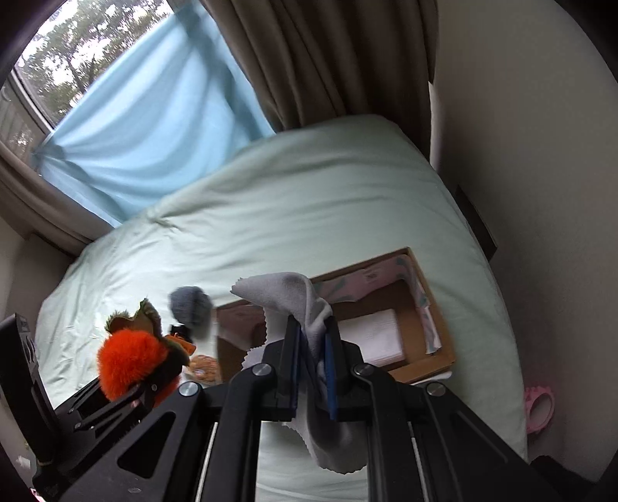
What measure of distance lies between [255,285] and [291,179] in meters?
0.484

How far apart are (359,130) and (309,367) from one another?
613 millimetres

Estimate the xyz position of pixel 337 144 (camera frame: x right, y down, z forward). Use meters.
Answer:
(0.073, -0.307, 0.552)

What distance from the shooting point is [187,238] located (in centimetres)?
61.9

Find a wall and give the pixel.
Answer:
(541, 155)

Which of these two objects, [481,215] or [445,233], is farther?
[481,215]

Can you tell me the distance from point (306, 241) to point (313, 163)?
0.728 feet

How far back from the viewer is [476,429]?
43mm

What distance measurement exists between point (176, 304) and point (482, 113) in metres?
0.811

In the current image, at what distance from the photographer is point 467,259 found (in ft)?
1.145

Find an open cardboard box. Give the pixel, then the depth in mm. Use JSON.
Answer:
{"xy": [425, 301], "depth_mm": 278}

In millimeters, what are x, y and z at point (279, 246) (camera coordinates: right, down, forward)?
(-63, -36, 496)

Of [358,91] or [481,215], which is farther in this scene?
[358,91]

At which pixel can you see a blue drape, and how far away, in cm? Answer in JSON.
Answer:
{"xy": [147, 135], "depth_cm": 72.5}

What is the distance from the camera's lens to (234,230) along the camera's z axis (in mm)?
563

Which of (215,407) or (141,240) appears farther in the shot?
(141,240)

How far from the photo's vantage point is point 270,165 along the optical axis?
588mm

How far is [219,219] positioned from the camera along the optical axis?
60.2 centimetres

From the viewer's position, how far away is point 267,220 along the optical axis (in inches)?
21.24

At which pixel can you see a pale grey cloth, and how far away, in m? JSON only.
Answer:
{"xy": [286, 290], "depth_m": 0.136}

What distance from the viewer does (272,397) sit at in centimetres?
6.9
